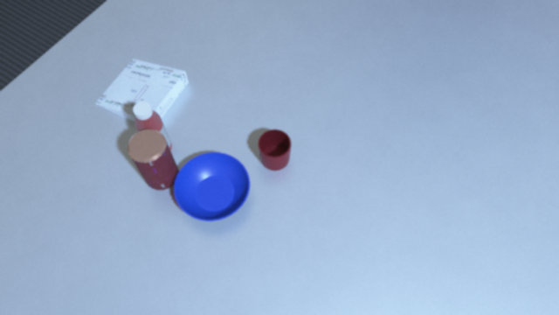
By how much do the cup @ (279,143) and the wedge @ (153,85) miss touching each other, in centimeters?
22 cm
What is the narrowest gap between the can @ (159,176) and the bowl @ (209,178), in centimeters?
1 cm
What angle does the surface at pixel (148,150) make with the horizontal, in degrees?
0°
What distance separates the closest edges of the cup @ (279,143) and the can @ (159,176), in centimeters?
16 cm
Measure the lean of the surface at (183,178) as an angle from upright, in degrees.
33°
